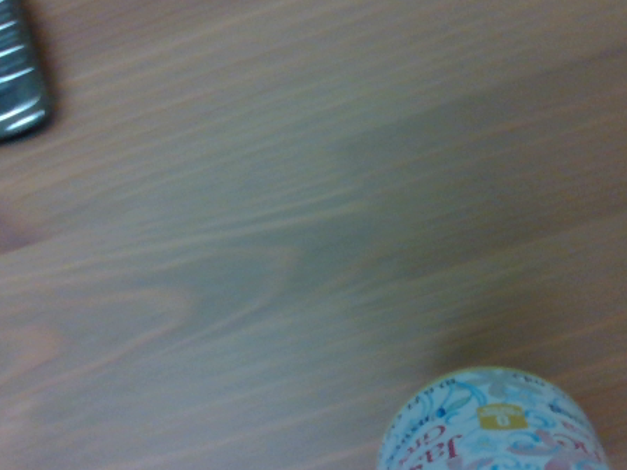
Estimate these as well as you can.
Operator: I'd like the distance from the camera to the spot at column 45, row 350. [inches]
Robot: 10.9 in
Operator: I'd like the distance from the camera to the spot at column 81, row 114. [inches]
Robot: 10.6 in
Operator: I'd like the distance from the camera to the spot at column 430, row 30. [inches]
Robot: 10.0 in
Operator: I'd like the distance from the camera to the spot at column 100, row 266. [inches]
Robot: 10.7 in
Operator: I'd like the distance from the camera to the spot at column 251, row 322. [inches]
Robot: 10.5 in
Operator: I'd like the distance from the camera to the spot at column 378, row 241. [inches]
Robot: 10.3 in
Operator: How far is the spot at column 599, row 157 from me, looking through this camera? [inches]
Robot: 9.9 in
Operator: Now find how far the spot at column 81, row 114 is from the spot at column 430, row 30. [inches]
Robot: 4.3 in
